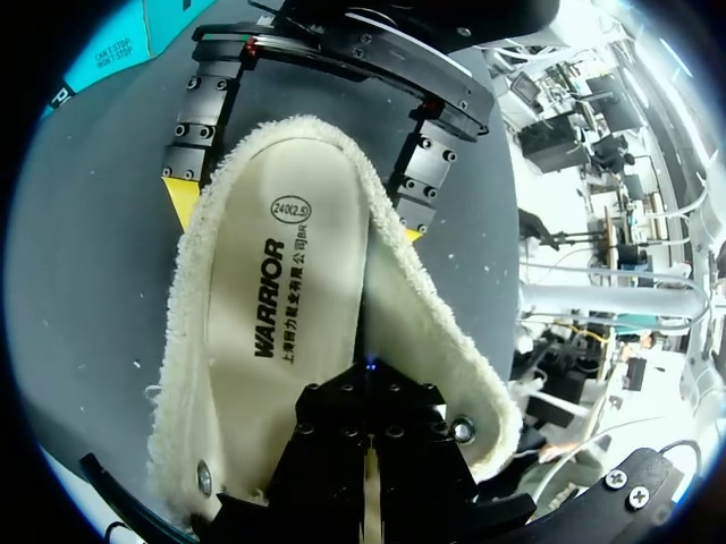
Query: how far pixel (353, 333) from the insole at (290, 307)
Result: 3.2 centimetres
Query: What's the depth to the insole at (290, 307)?
Result: 9.7 centimetres
Query: Estimate the camera's range to pixel (267, 129).
Result: 7.4 centimetres
Query: Is pixel (301, 144) nearer the camera than pixel (272, 91) is? (Y/N)
Result: Y
Query: Can you tell me whether pixel (270, 228) or pixel (563, 382) is closer to the camera?
Result: pixel (270, 228)
Query: Find the distance between pixel (272, 91) and pixel (301, 144).
Result: 8.2 centimetres
Query: Distance of pixel (353, 333) from the lens?
Result: 11.1 centimetres
